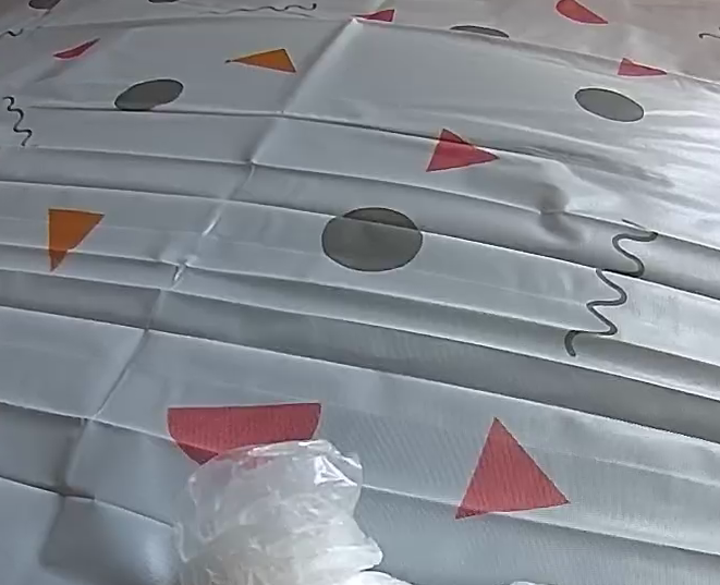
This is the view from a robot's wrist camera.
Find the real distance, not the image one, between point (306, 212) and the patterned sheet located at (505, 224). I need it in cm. 6.3
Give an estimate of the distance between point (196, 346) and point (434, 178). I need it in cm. 10.2
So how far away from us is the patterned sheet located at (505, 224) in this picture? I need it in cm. 21.1
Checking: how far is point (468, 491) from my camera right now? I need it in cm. 14.5
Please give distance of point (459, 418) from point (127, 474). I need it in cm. 8.1
